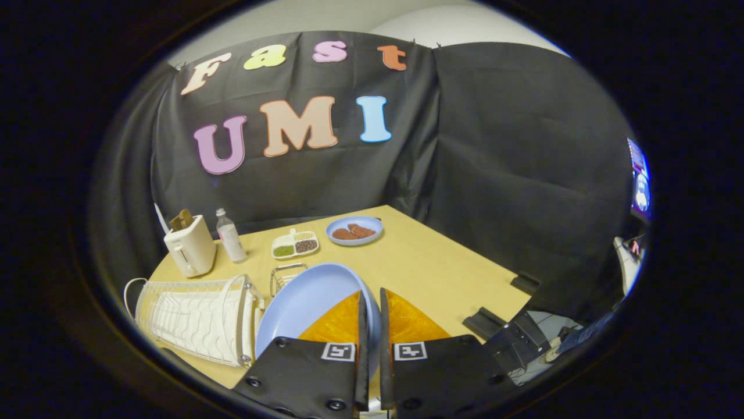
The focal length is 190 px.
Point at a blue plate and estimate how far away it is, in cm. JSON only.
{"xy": [370, 223], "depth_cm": 69.1}
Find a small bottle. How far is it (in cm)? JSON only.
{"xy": [225, 226], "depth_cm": 43.9}
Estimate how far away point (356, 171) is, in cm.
90.3
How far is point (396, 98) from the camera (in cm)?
86.0
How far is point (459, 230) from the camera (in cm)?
101.0
